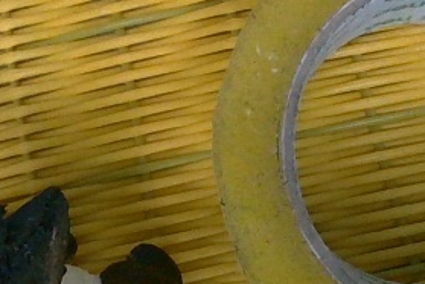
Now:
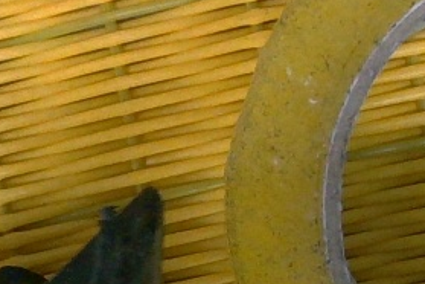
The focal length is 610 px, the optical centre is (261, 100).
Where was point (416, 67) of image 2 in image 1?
[360, 64]
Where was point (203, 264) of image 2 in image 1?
[193, 220]
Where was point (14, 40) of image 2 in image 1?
[42, 42]
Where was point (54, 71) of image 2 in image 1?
[73, 66]
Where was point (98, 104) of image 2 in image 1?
[108, 93]
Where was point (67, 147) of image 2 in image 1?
[84, 126]
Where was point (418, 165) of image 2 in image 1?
[362, 139]
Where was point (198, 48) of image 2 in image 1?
[189, 48]
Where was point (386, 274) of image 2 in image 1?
[337, 225]
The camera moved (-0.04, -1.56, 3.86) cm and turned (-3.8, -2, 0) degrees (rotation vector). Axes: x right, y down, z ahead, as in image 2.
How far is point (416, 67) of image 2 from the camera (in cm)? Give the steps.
Match in image 1: (360, 64)
Lens distortion: small
With the camera's turn undone = (360, 64) rotated by (3.8, 2, 0) degrees = (383, 23)
Disparity in y = 23 - 67 = -44 px
Pixels from centre = 23 - 100 = -77 px
Depth = (focal length * move down - pixels from centre * move ahead) / disparity = (610 * (-1.56) - (-77) * 3.86) / (-44) = (-951.6 - (-297.22)) / (-44) = -654.38 / (-44) = 14.9 cm
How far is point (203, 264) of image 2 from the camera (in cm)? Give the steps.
Match in image 1: (193, 220)
Lens distortion: small
With the camera's turn undone = (193, 220) rotated by (3.8, 2, 0) degrees = (215, 178)
Disparity in y = 178 - 264 = -86 px
Pixels from centre = 178 - 100 = 78 px
Depth = (focal length * move down - pixels from centre * move ahead) / disparity = (610 * (-1.56) - 78 * 3.86) / (-86) = (-951.6 - 301.08) / (-86) = -1252.68 / (-86) = 14.6 cm
